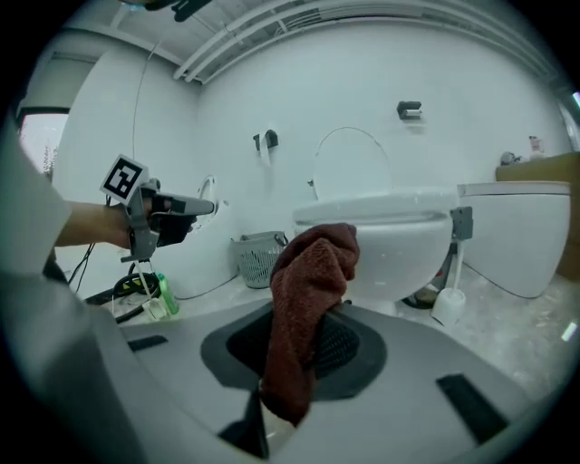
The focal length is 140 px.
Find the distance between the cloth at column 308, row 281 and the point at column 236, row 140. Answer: 1533 millimetres
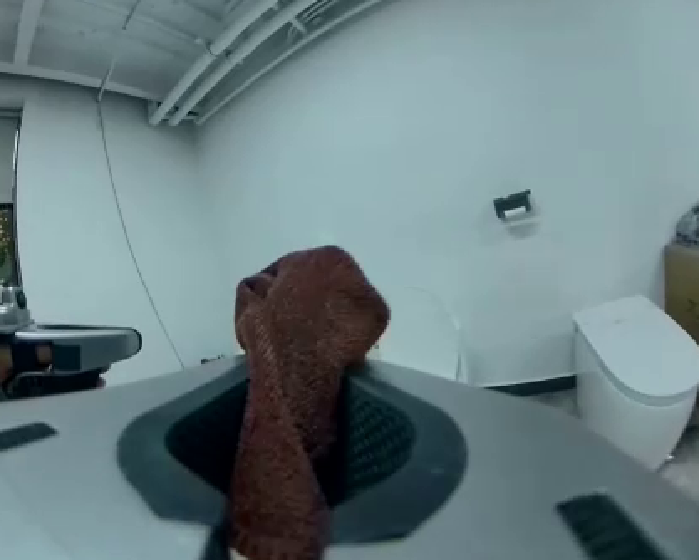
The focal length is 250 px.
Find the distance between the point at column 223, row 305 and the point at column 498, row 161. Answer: 2269 millimetres
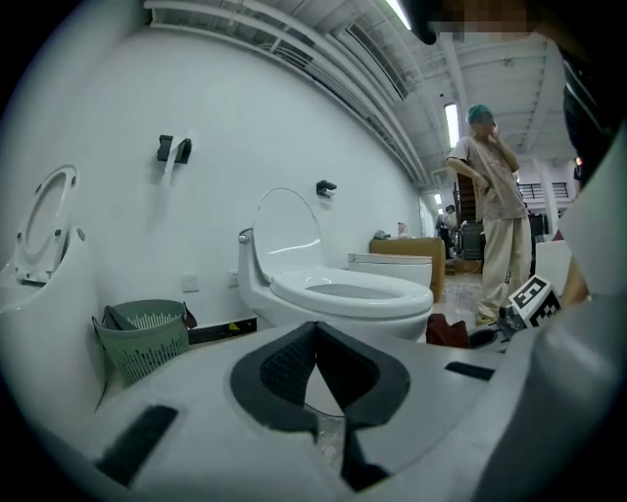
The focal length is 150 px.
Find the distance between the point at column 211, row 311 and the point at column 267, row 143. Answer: 1189 millimetres
